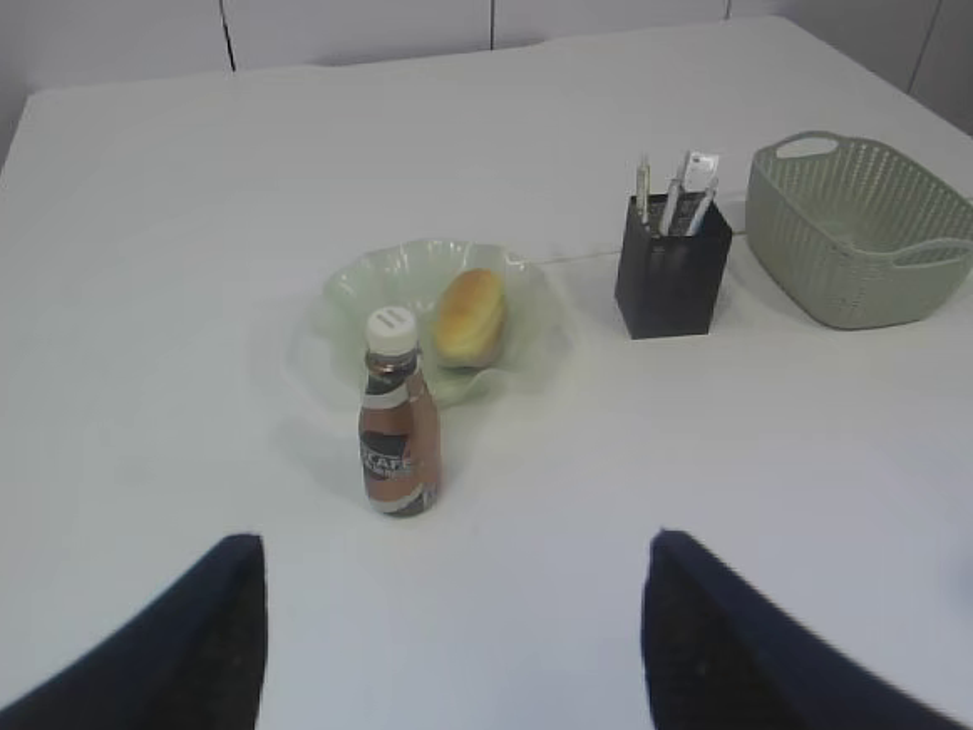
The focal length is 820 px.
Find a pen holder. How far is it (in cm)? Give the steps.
Position in the image: (669, 275)
Edge pixels: (661, 335), (683, 196)
Size in pixels = sqrt((683 - 661)**2 + (335 - 196)**2) = 141 px
Actual size ~ 12.5 cm
Distance = focal length * actual size / size in pixels = 820 * 12.5 / 141 = 72.7 cm
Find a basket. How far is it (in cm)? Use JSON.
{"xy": [890, 235], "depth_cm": 84.2}
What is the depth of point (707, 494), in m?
0.619
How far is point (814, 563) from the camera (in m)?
0.573
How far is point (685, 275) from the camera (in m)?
0.716
